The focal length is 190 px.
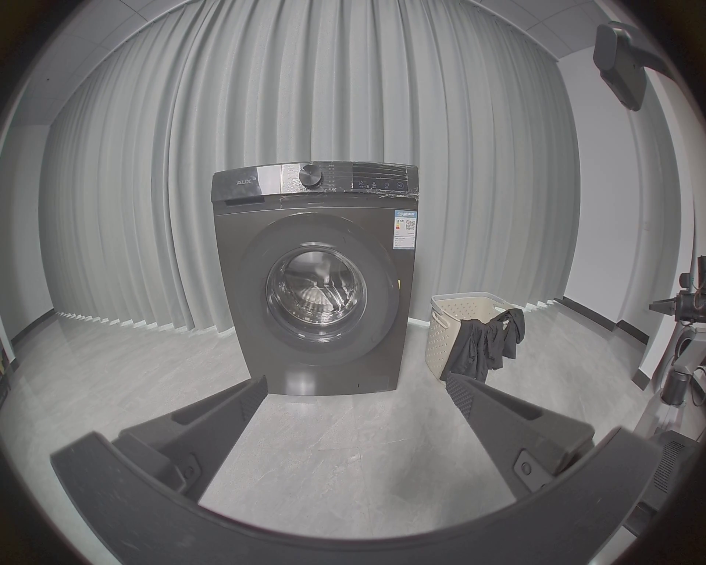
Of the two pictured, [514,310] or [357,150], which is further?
[357,150]

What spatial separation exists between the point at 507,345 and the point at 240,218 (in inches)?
41.59

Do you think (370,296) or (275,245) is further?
(370,296)

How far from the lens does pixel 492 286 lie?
1256mm

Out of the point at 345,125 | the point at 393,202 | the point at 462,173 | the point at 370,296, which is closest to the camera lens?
the point at 393,202

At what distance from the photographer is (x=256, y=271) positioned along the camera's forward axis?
0.499 m

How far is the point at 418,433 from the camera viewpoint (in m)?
0.547

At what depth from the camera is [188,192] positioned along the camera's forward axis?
836mm

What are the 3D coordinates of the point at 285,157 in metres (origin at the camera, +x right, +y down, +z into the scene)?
(-0.348, -0.650, 0.856)

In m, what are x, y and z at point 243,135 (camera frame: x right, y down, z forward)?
(-0.609, -0.816, 0.809)

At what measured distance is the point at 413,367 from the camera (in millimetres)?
876

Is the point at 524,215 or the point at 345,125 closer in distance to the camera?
the point at 345,125

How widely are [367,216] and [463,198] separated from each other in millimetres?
898

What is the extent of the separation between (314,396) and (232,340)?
681mm

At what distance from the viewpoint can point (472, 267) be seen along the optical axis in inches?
47.46

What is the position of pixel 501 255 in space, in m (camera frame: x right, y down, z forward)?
(1.079, -0.200, 1.172)

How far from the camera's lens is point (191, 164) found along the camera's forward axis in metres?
0.762

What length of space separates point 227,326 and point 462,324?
133.8 centimetres

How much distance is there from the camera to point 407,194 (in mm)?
476

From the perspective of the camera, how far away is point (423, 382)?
30.69 inches

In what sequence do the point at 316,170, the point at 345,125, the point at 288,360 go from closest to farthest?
the point at 316,170, the point at 288,360, the point at 345,125

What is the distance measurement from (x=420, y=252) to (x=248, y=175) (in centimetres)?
101.5

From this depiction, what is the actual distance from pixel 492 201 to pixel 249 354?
1596mm
